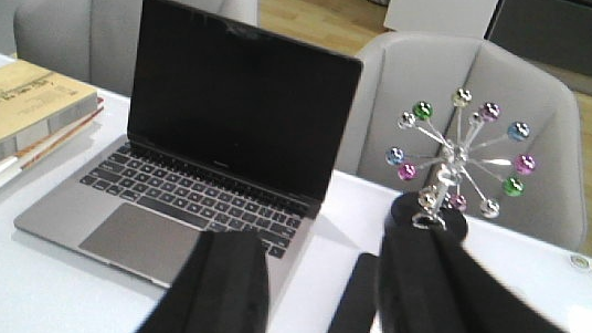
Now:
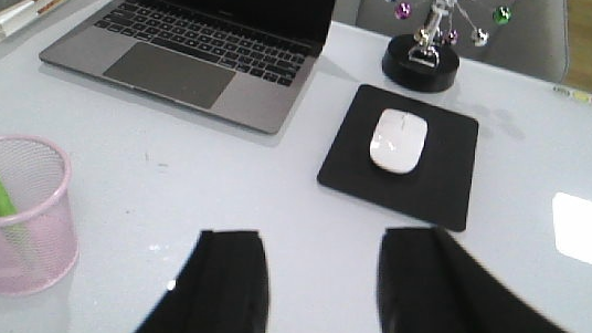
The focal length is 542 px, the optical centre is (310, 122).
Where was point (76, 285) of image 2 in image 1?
out of view
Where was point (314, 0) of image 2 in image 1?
[313, 158]
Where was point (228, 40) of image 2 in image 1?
[220, 198]
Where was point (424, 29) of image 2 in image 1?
[430, 193]
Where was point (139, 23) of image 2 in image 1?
[128, 179]
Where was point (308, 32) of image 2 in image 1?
[306, 189]
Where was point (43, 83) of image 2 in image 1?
[13, 256]
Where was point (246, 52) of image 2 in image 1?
[238, 213]
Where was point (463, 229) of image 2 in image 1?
out of view
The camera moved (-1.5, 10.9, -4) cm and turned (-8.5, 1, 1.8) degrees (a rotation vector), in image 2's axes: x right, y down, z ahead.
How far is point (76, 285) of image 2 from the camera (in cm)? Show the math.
Match in image 1: out of view, so can't triangulate
Depth ≈ 45.3 cm
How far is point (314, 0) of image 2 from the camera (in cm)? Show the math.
Match in image 1: (313, 158)
Lens distortion: small
Corrected for the turn = (313, 158) rotated by (8.5, -1, -1.8) degrees = (303, 77)
Shift in y = 77 - 0 = 77 px
Pixels from centre = 77 - 122 = -45 px
Depth = (focal length · move down - pixels from centre · move ahead) / shift = (542 · 10.9 - (-45) · (-4)) / 77 = (5907.8 - 180) / 77 = 5727.8 / 77 = 74.4 cm
